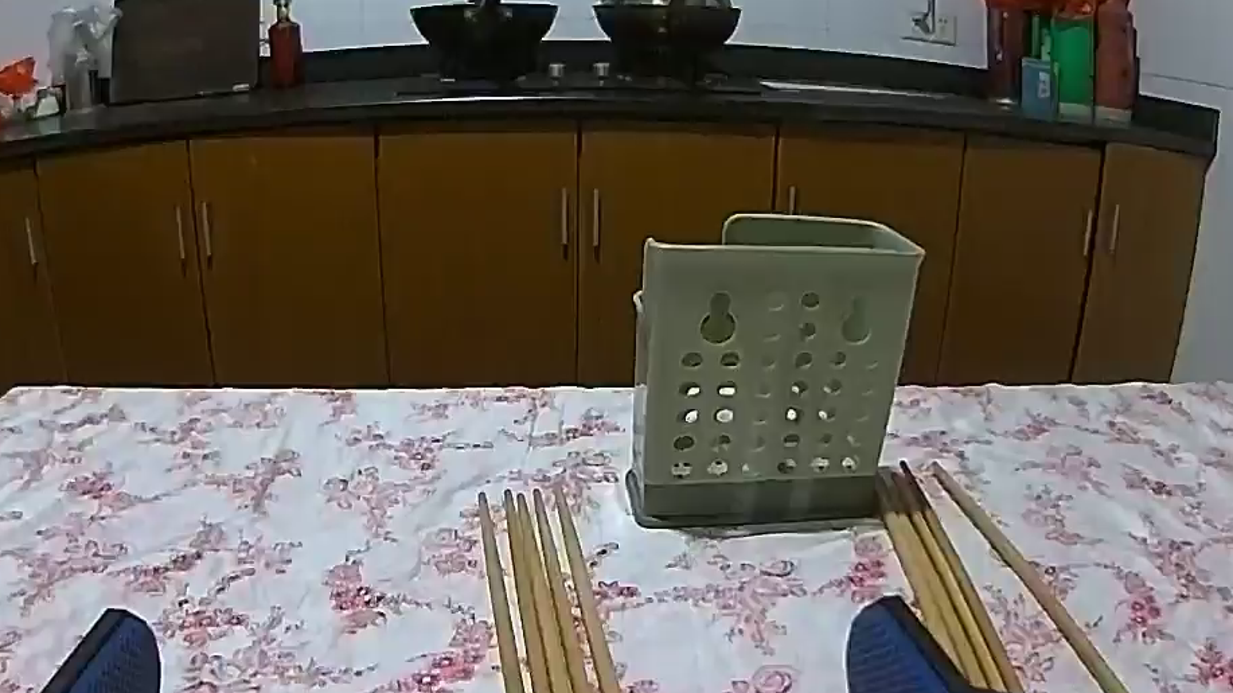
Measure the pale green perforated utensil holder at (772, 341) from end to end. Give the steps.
Physical span ~ 15.6 cm
Opposite edges: (768, 523), (782, 216)
Span in the image = sqrt((782 - 768)**2 + (523 - 216)**2) = 307 px
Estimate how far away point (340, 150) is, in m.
1.50
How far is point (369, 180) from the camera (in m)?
1.52
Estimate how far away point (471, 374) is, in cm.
166.2
